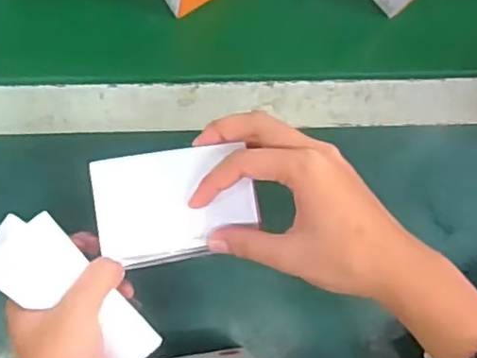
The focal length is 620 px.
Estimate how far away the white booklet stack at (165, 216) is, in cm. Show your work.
Opposite edges: (95, 218), (255, 193)
Actual size ≈ 9.8 cm
Size in the image = √((255 - 95)² + (218 - 193)²) = 162 px
Depth = focal length · actual size / size in the image = 620 · 9.8 / 162 = 37.5 cm
